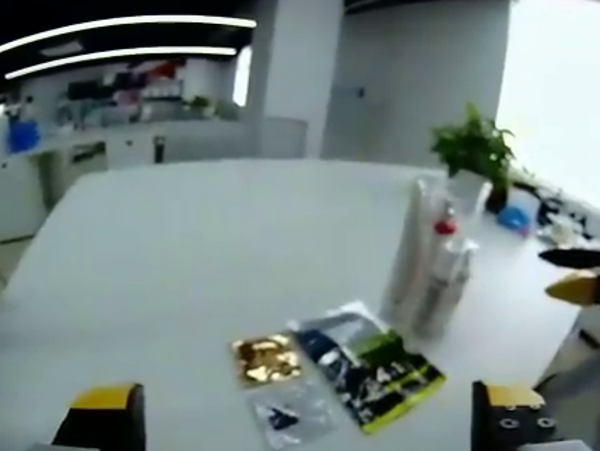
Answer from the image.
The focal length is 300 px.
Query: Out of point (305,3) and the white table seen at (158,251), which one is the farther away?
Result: point (305,3)
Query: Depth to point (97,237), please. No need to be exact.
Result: about 47 cm
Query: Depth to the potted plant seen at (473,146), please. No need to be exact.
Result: about 93 cm
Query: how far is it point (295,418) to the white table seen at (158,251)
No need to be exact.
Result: about 35 cm
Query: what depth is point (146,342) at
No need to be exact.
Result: about 27 cm
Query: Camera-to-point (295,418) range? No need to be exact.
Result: about 22 cm
